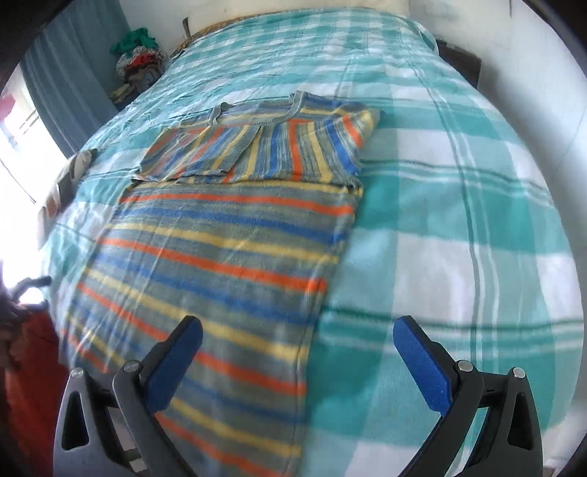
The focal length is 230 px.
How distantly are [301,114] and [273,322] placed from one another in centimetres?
29.8

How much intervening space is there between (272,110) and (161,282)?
308 mm

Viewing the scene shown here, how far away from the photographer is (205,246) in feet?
0.685

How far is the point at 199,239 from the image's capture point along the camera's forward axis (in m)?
0.214

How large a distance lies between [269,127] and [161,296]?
0.267m

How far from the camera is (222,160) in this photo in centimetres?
26.7

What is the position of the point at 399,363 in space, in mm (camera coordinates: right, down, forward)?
(72, 78, 133)

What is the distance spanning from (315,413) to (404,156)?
0.867ft

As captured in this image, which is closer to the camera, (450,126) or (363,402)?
(363,402)

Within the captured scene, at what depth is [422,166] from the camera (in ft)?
0.681

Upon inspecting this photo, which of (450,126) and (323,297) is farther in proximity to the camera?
(450,126)

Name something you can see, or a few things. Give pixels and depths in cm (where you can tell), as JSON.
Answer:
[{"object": "teal-and-white checked bedspread", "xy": [459, 228], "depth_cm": 16.7}, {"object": "blue curtain", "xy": [70, 99]}, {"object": "neckline", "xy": [294, 101], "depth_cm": 31.4}]

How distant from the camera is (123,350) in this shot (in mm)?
166

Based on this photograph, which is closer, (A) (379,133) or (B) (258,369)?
(B) (258,369)

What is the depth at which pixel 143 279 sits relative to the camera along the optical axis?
20.4 cm

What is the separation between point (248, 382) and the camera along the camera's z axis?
143 millimetres

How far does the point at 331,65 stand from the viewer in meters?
0.435

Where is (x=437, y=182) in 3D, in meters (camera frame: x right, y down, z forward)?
(0.147, -0.072, 0.193)
